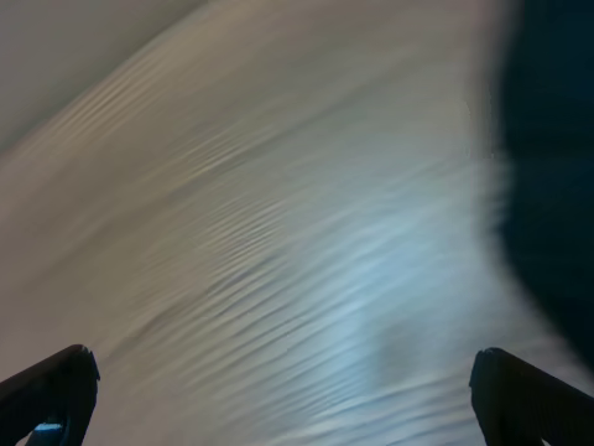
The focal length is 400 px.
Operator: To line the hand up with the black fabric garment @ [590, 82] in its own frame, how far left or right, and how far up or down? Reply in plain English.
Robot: Shift 19.4 cm to the right and 4.7 cm up.
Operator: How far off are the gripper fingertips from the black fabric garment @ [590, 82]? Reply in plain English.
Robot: Something like 28.0 cm.
